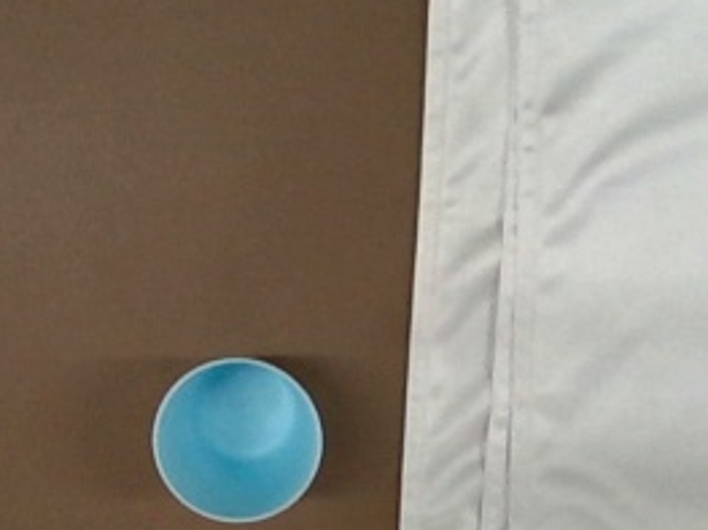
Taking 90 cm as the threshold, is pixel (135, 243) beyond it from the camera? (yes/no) no
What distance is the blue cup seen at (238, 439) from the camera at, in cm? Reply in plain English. 54 cm, roughly.
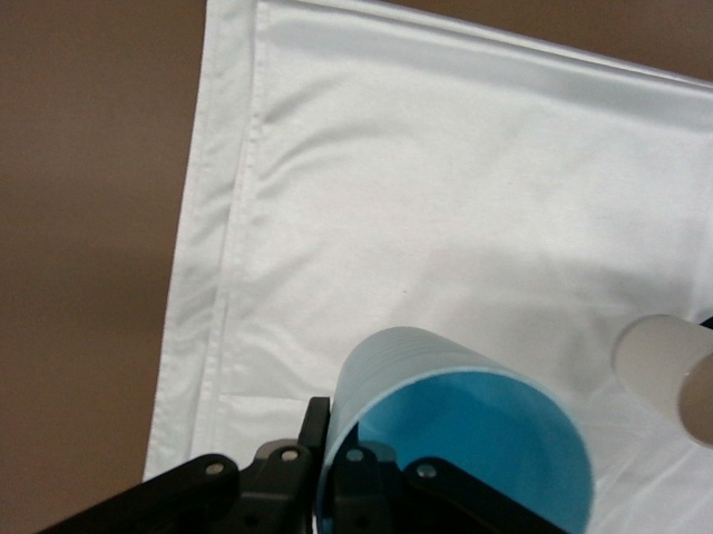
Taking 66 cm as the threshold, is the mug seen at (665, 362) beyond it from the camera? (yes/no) no
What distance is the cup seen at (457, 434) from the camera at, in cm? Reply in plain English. 18 cm, roughly.
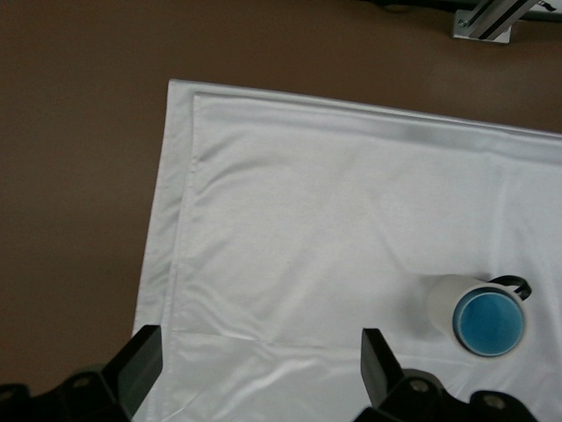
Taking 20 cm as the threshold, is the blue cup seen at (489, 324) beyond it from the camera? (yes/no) yes
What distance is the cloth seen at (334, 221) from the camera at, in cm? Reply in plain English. 50 cm, roughly.
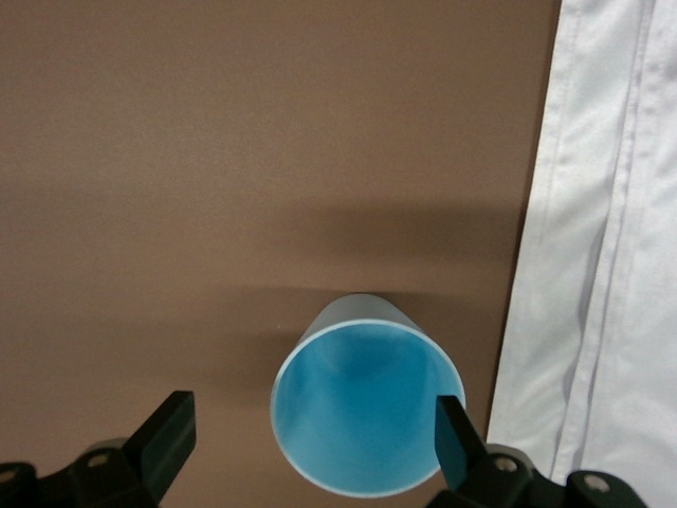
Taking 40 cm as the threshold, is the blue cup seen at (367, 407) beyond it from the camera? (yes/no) no
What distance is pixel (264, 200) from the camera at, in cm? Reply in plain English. 23 cm, roughly.
